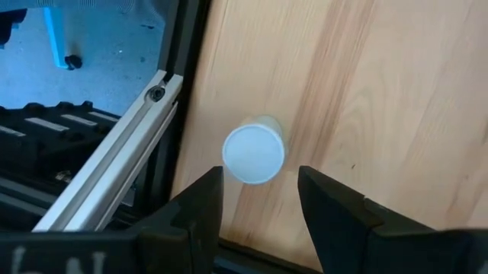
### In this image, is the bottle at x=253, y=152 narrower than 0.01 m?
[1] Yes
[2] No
[2] No

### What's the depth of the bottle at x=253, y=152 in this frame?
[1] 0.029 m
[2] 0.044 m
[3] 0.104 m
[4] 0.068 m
[3] 0.104 m

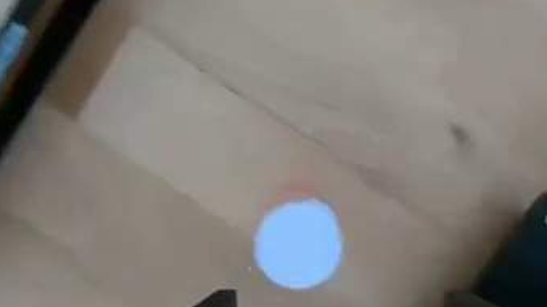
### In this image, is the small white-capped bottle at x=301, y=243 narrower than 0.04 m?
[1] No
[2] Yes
[2] Yes

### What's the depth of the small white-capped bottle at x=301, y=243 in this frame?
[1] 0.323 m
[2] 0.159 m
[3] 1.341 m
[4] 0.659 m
[2] 0.159 m

